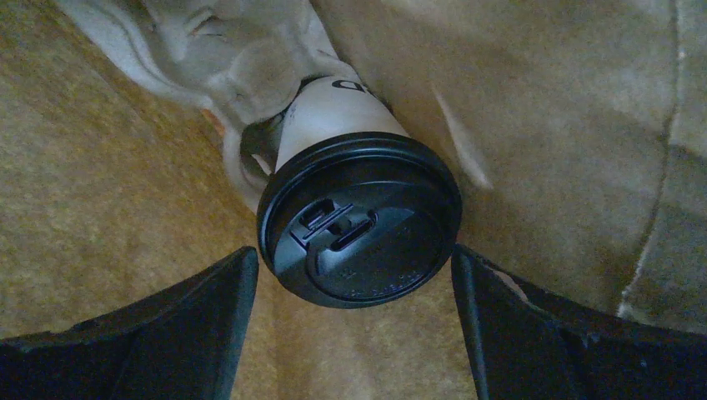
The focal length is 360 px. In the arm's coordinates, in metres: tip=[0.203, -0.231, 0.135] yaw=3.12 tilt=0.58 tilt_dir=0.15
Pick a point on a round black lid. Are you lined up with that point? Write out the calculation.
Round black lid: pixel (359, 208)
Going straight down, the gripper lands at: (354, 246)
Error right in the image ≈ -0.002 m
Error up in the image ≈ 0.018 m
Image right, in the arm's axes = (cos(yaw), sin(yaw)) = (cos(3.12), sin(3.12)) = (-1.000, 0.022)
Image up, in the arm's axes = (-sin(yaw), cos(yaw)) = (-0.022, -1.000)
Move = error right × image right + error up × image up = -0.002 × (-1.000, 0.022) + 0.018 × (-0.022, -1.000) = (0.002, -0.018) m
Goal = tip + move = (0.203, -0.231) + (0.002, -0.018) = (0.205, -0.249) m
Length of the move = √(0.002² + (-0.018)²) = 0.018 m
Lined up (within 0.02 m)? 0.018 < 0.02, so yes
